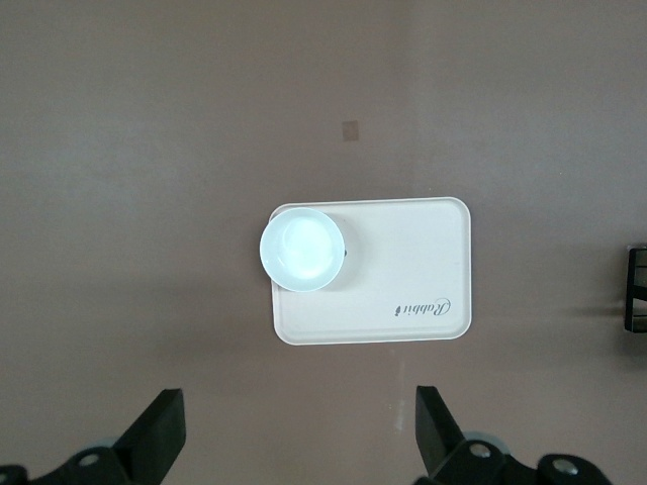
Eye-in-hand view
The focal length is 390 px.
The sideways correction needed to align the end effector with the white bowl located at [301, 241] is 27 mm left.
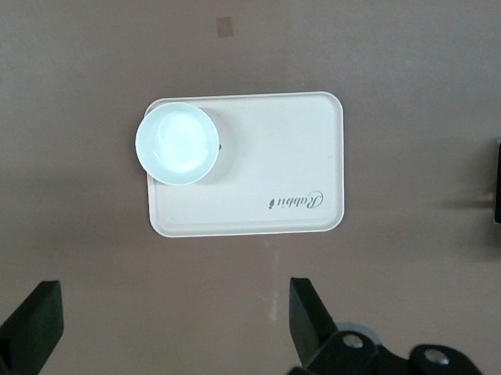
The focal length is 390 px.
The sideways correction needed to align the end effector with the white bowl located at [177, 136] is 27 mm left.
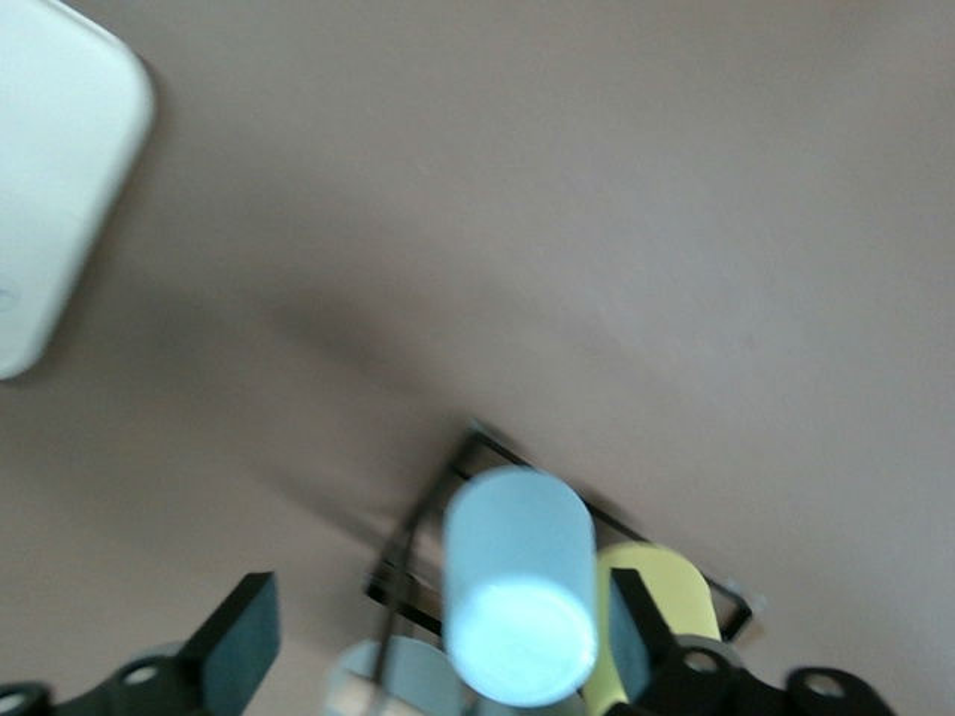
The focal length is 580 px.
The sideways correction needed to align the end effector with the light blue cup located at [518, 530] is 25 mm right.
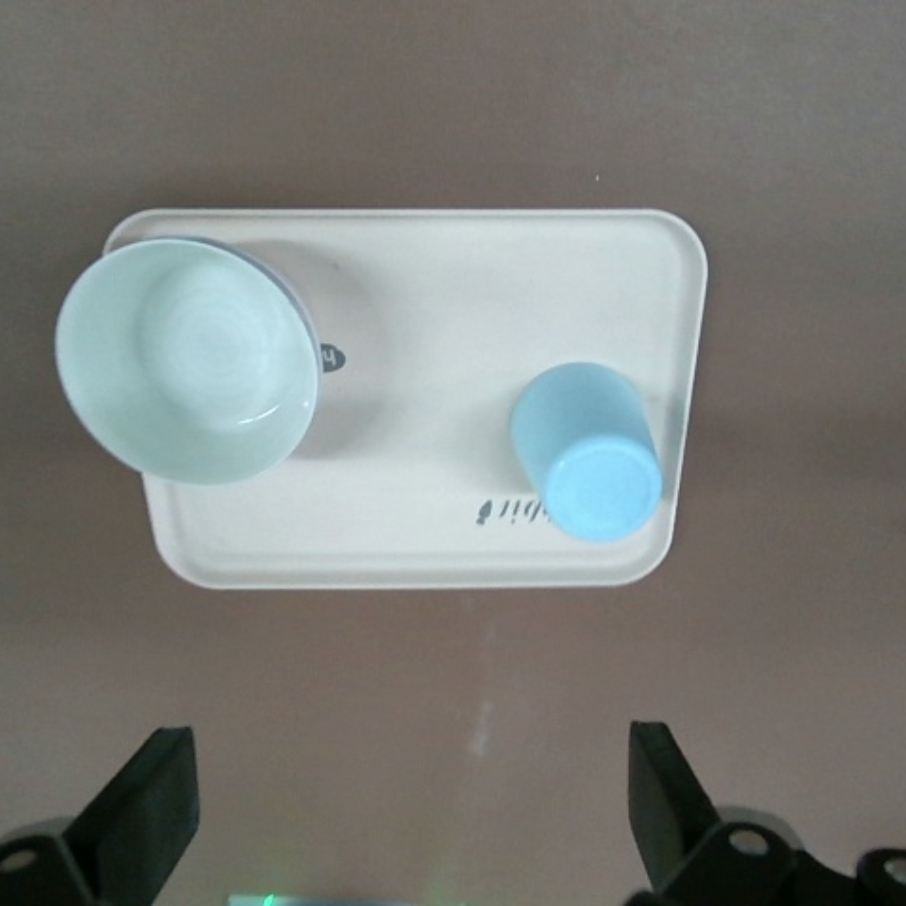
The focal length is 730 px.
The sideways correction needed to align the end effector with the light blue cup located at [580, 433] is 63 mm right.
